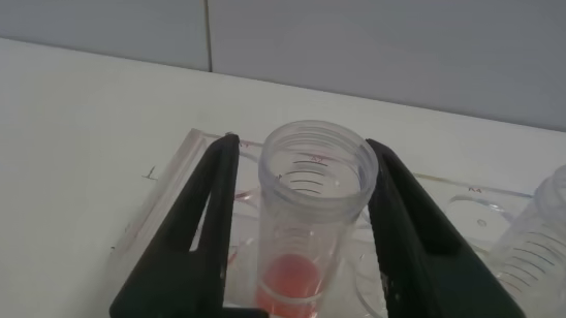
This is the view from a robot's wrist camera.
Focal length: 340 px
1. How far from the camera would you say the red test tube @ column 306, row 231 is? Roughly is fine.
12 cm
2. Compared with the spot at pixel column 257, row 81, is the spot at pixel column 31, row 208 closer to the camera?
Yes
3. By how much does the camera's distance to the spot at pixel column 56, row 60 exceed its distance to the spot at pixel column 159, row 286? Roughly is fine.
27 cm
